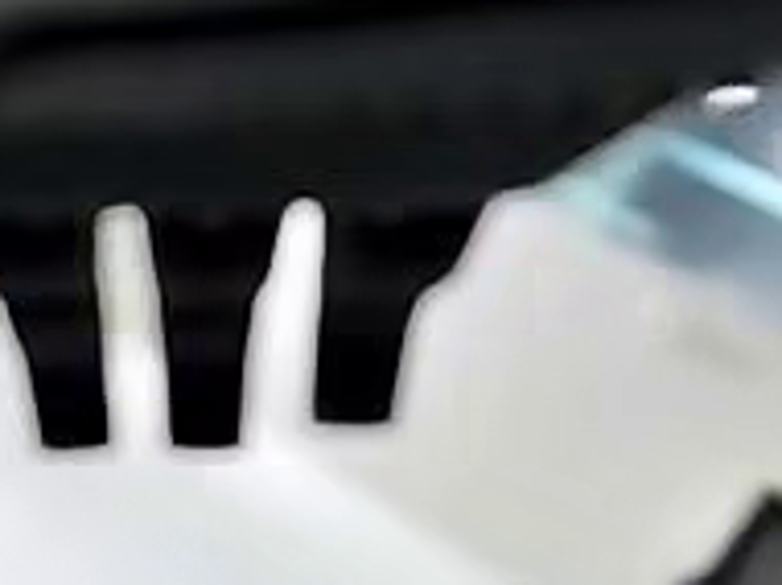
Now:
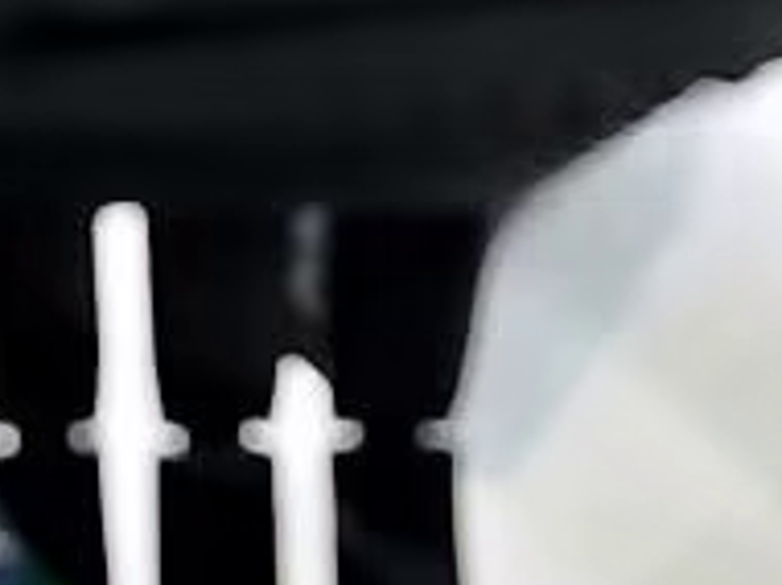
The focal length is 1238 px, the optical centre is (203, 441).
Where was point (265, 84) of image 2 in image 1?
on the gripper
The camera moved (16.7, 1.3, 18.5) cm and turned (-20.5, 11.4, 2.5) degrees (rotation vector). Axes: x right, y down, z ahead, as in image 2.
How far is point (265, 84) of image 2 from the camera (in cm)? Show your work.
In image 1: it moves with the camera, so can't triangulate
Depth by eye ≈ 5.7 cm
